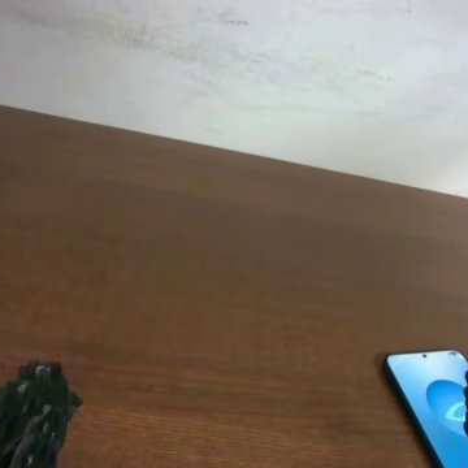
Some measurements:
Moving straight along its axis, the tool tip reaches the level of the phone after 174 millimeters.
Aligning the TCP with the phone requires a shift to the right.
